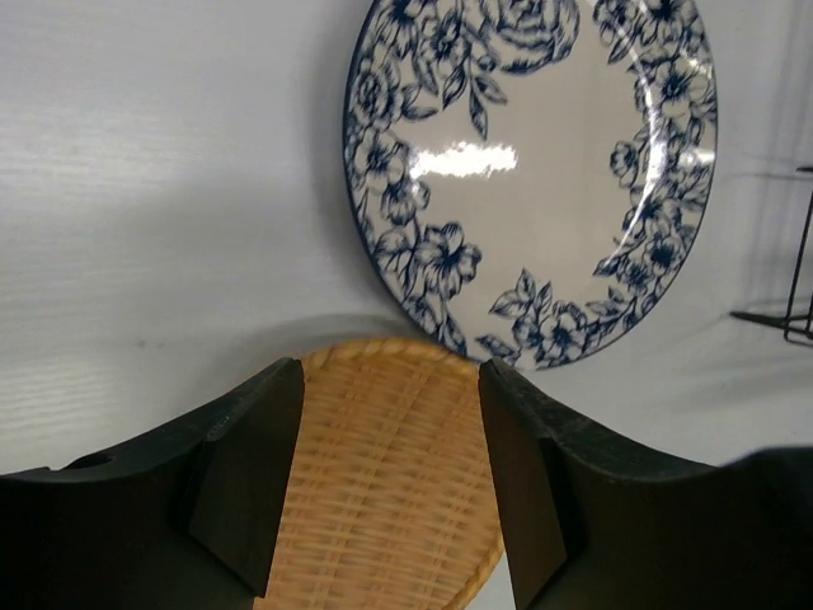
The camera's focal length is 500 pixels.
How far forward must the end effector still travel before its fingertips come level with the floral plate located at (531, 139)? Approximately 5.5 in.
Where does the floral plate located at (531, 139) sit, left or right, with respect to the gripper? Right, no doubt.
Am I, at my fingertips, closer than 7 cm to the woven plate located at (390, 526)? Nope.
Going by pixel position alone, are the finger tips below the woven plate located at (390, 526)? Nope.
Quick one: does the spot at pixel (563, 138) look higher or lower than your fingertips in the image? In the image, the spot at pixel (563, 138) appears higher than the fingertips.
